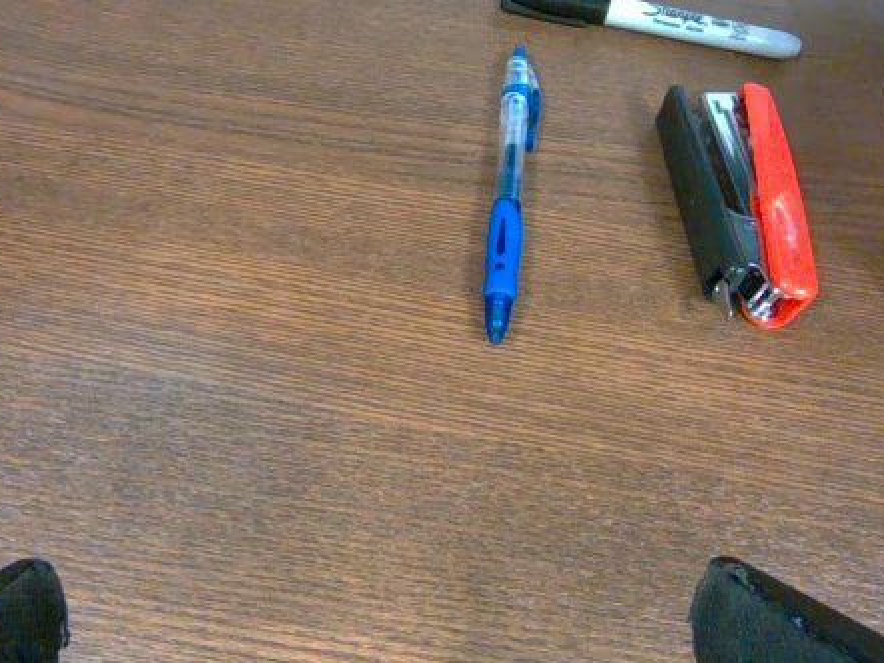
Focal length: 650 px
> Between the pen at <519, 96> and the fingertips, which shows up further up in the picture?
the pen at <519, 96>
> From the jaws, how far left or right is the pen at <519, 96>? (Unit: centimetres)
right: 5.3 cm
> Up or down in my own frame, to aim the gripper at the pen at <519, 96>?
up
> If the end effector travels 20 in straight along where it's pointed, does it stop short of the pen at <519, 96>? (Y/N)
N
